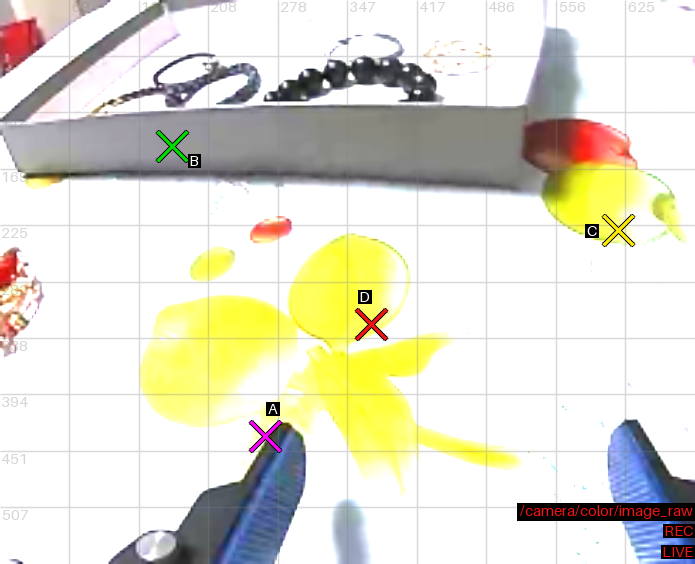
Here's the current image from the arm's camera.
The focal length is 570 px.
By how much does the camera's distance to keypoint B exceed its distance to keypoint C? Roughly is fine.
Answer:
Keypoint B sits 6 cm further back.
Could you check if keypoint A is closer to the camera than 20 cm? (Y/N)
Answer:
Y
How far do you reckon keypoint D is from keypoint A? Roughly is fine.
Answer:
Just about 5 cm.
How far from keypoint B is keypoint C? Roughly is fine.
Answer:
19 cm or so.
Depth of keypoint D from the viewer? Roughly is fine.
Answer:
Estimated at 17 cm.
